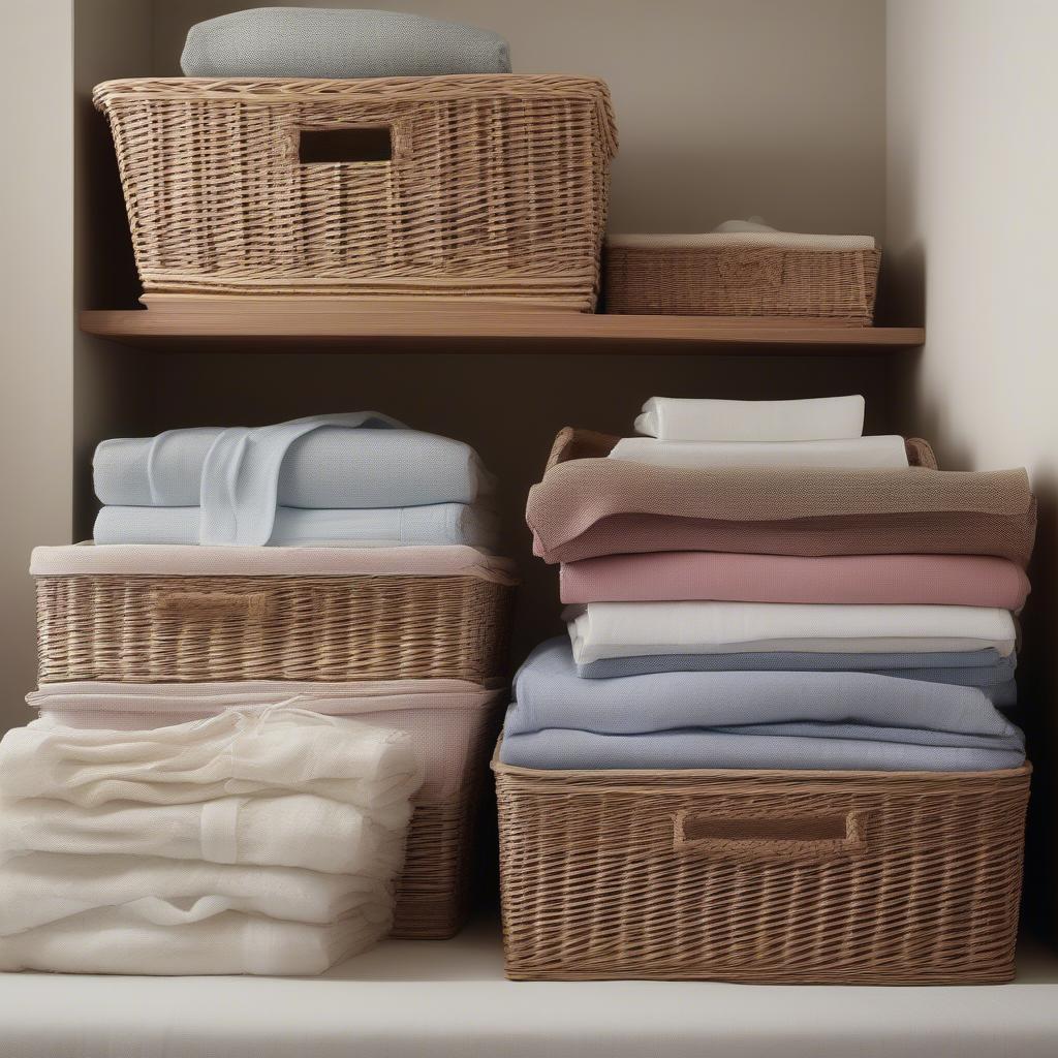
What's the camera's distance to the gray textured cushion in m? Tell me briefly. -> The depth is 1.61 metres.
If I'm looking through this camera, how far away is the large wicker basket near column 759, row 876 in m? Tell me briefly. -> The depth is 1.35 metres.
Compute the depth of the pink folded towel near column 799, row 580 in camera coordinates. Give it in m. Tell me briefly. -> Approximately 1.37 metres.
